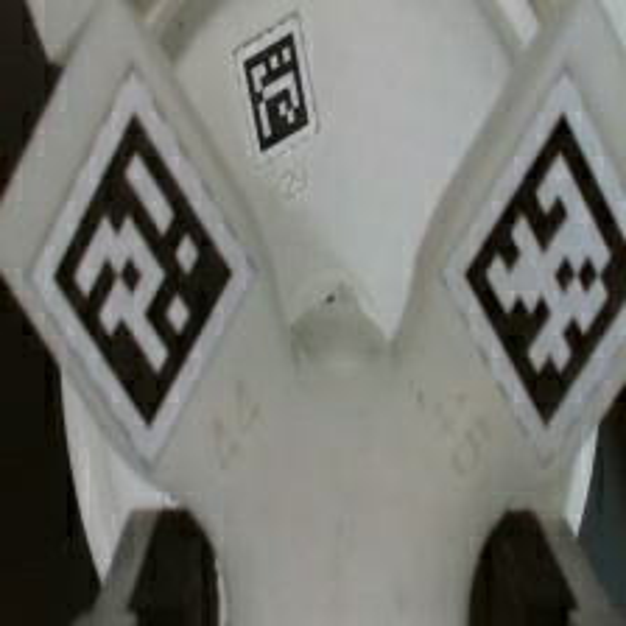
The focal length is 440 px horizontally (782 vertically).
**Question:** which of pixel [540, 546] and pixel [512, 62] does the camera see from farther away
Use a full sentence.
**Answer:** From the camera's viewpoint, the farther of pixel [540, 546] and pixel [512, 62] is pixel [512, 62].

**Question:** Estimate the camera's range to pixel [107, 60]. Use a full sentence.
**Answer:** Relative to the camera, pixel [107, 60] sits at a depth of 0.066 m.

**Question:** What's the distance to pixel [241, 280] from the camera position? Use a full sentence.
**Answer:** The camera is separated from pixel [241, 280] by 0.069 m.

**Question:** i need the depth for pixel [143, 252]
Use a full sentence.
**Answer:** The depth at pixel [143, 252] is 0.069 m.

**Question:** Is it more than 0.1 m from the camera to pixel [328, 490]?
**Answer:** nope

